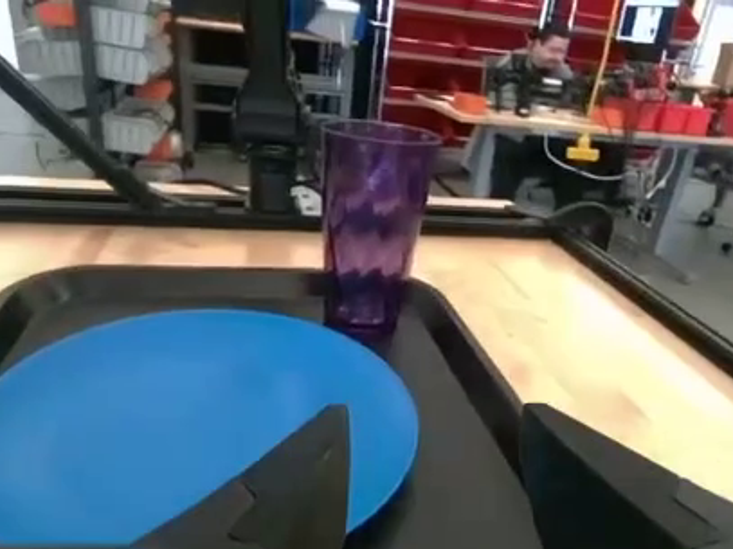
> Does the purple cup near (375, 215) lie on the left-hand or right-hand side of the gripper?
Left, as far as I can tell.
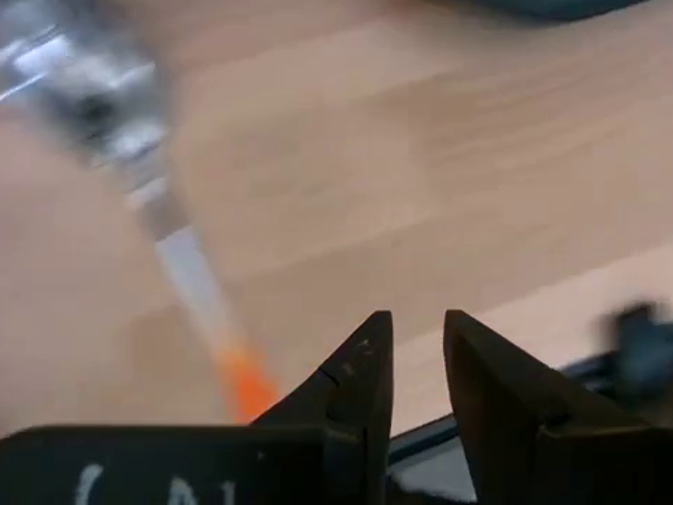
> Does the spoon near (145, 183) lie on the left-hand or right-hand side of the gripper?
Left, as far as I can tell.
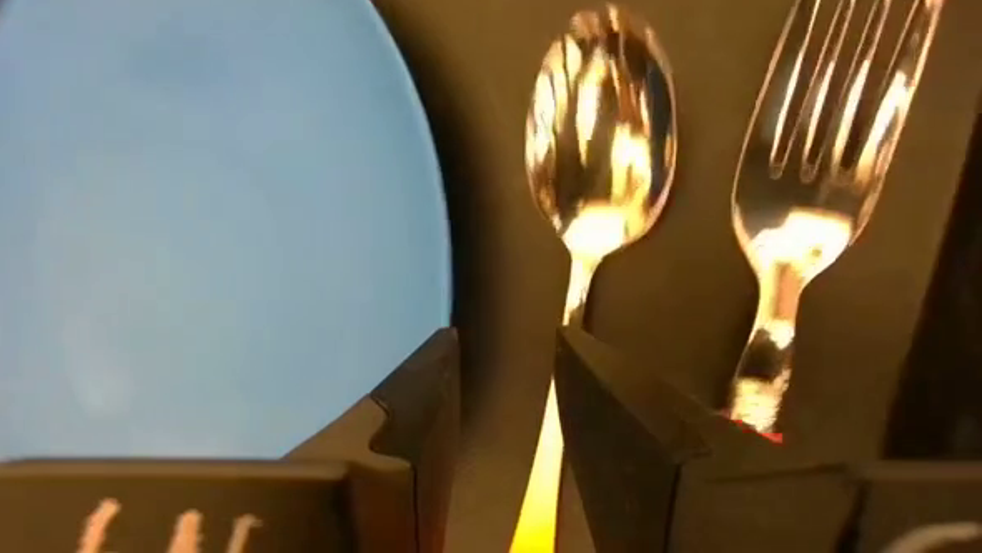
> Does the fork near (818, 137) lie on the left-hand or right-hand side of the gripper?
Right, as far as I can tell.
